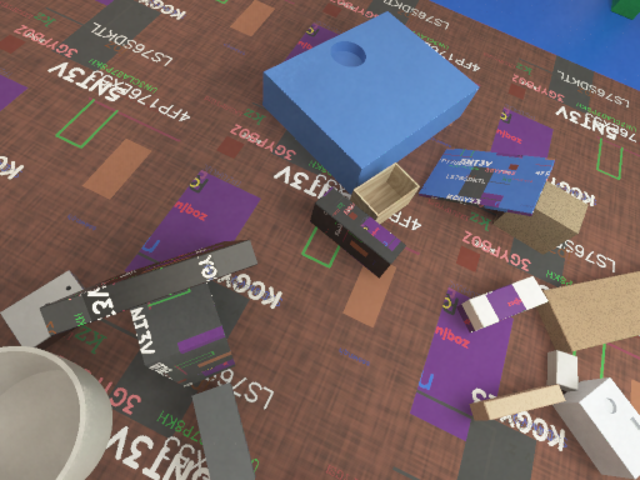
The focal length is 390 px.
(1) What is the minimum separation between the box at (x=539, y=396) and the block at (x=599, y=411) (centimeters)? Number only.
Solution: 0.6
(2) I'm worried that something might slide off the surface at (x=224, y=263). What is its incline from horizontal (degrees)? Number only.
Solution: 26
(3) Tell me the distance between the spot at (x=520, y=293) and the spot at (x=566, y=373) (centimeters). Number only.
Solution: 8.6
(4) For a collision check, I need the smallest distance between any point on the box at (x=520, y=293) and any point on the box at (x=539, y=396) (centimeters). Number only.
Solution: 6.3
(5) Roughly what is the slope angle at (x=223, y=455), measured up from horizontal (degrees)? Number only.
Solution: 0
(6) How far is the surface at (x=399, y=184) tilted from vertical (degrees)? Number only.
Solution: 1
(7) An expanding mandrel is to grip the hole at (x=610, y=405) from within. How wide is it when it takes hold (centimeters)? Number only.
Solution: 1.3
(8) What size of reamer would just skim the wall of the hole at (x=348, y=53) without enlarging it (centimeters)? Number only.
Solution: 4.5
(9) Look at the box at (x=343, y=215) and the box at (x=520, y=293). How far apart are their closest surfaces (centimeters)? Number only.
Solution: 8.0
